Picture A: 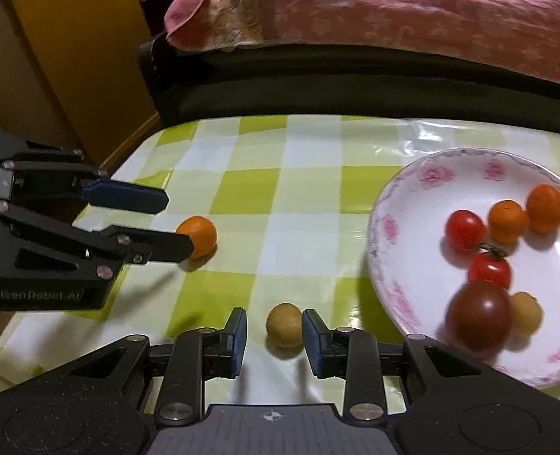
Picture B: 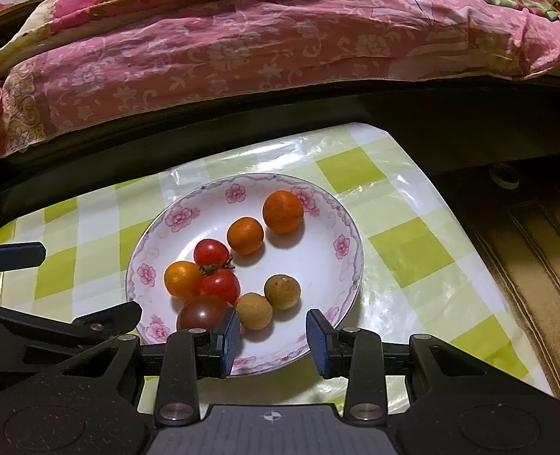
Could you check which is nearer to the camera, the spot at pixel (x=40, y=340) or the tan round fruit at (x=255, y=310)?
The spot at pixel (x=40, y=340).
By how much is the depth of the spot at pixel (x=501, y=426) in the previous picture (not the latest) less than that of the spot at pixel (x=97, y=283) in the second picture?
236 millimeters.
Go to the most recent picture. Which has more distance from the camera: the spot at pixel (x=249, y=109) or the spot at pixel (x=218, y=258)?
The spot at pixel (x=249, y=109).
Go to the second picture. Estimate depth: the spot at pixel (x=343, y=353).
95 millimeters.
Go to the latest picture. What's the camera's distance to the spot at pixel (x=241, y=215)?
302 millimeters.
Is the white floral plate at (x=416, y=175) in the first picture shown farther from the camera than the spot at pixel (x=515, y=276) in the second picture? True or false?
False.
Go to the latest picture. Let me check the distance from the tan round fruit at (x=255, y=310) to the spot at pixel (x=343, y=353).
126 millimeters.
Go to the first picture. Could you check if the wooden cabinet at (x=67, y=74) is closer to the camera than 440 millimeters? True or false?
False.
